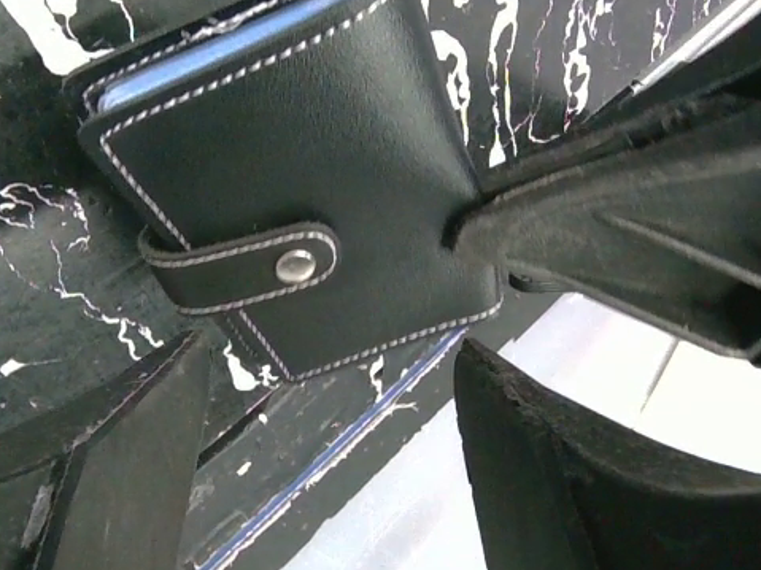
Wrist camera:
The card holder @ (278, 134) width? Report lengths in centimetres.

about 7.6 centimetres

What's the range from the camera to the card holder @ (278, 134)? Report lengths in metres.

about 0.133 metres

